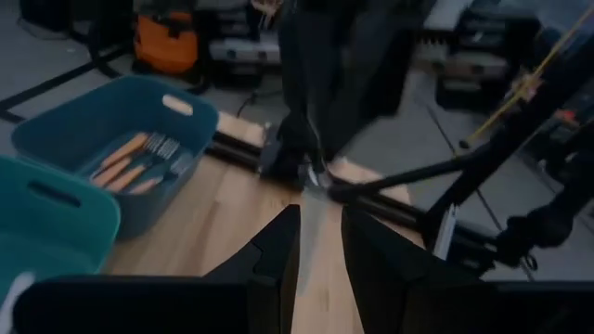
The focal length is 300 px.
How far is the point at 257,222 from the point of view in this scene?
55.0 cm

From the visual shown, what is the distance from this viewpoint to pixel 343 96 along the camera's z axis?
0.14 meters

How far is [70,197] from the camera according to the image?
1.126 ft

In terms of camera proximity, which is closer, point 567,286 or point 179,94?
point 567,286

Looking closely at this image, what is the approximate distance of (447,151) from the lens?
3.31 meters

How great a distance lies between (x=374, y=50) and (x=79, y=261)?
426mm

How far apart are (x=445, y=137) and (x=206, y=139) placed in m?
3.54

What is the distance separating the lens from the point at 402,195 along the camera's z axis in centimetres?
79.1

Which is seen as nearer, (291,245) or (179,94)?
(291,245)

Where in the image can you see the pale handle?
[316, 223]

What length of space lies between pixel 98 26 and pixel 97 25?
0.01 metres

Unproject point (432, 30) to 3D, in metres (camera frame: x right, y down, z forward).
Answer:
(0.071, -0.075, 0.159)

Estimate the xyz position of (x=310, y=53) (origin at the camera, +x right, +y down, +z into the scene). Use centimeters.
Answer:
(0.6, -5.9, 15.1)

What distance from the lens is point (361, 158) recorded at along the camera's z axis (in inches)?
95.89

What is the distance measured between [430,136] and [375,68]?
11.818 ft

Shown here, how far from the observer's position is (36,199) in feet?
1.12

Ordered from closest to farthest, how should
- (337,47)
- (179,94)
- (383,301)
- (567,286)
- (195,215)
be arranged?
1. (567,286)
2. (383,301)
3. (337,47)
4. (195,215)
5. (179,94)

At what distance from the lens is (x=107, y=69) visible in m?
2.19
